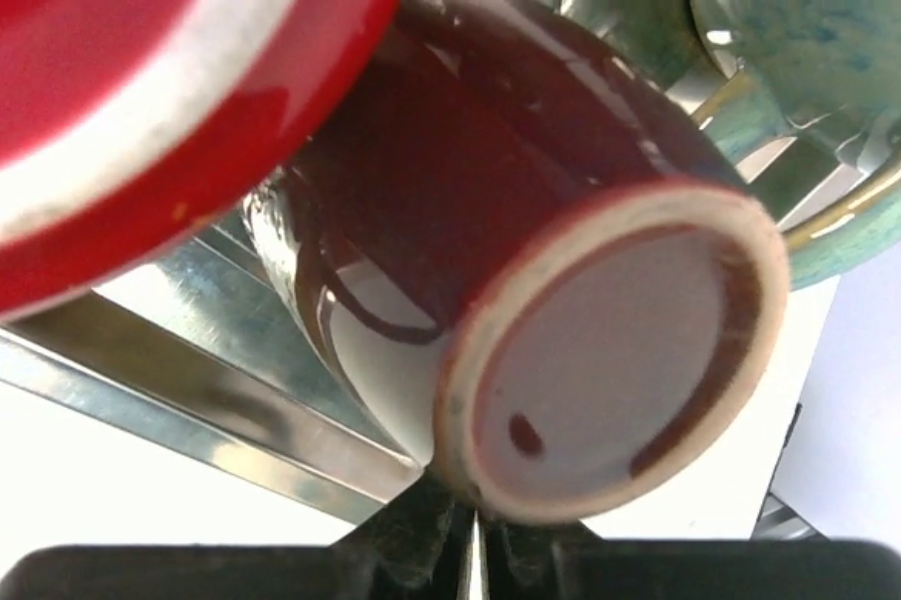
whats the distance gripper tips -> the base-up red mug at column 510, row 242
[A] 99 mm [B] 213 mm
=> A
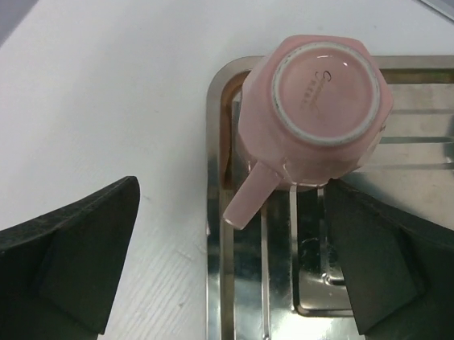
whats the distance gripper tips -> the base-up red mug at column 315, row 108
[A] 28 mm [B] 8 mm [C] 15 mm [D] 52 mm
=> D
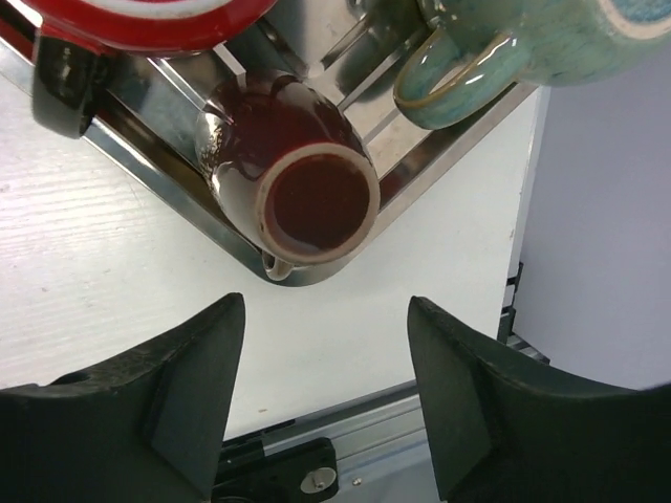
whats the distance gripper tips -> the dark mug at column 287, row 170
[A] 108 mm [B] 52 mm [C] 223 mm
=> B
